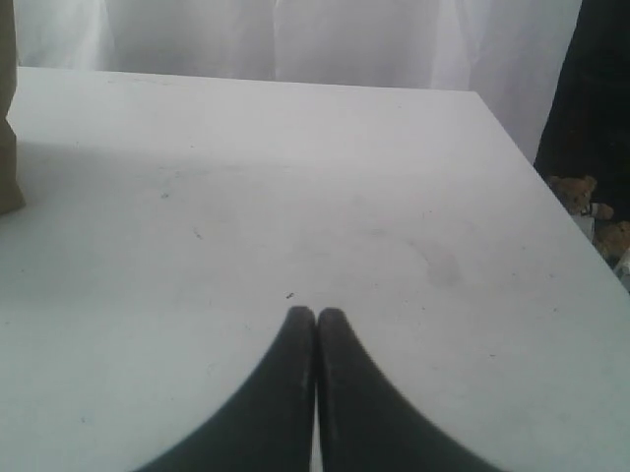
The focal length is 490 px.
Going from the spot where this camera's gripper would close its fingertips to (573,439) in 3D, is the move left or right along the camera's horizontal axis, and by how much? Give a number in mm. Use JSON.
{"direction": "right", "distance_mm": 152}

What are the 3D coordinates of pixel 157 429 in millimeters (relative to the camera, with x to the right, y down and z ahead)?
(-85, 123, 274)

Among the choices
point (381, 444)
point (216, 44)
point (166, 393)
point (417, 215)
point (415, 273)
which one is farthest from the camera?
point (216, 44)

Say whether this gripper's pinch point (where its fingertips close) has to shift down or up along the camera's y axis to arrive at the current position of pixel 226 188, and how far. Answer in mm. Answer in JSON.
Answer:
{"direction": "up", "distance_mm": 55}

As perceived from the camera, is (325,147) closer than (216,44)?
Yes

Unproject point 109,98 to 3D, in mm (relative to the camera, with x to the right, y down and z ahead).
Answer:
(-258, -142, 632)

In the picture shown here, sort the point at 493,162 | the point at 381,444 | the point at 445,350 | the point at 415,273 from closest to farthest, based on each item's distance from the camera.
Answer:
1. the point at 381,444
2. the point at 445,350
3. the point at 415,273
4. the point at 493,162

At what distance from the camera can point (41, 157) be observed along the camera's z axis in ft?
1.648

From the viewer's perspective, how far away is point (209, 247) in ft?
1.323

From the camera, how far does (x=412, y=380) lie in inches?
12.22

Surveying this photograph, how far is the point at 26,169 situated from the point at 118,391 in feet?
0.961

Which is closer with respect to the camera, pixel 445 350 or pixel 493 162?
pixel 445 350

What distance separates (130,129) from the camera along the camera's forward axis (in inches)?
22.36

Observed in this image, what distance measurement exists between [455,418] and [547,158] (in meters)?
0.863

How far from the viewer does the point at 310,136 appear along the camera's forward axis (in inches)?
22.96

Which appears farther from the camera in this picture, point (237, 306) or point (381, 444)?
point (237, 306)

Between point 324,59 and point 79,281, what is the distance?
53.7 centimetres

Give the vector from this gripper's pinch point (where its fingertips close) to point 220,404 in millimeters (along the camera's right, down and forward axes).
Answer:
(-53, 81, 168)

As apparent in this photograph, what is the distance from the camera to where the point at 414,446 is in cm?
6.5

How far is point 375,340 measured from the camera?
0.334 meters

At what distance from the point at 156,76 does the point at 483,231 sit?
508mm

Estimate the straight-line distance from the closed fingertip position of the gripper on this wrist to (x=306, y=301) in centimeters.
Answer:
24.2

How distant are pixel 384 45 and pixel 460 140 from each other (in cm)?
24.1

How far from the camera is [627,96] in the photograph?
91.7 centimetres

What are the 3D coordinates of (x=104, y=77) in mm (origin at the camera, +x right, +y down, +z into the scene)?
(-289, -186, 691)

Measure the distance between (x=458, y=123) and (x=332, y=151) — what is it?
0.635 ft

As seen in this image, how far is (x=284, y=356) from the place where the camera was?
3.61 inches
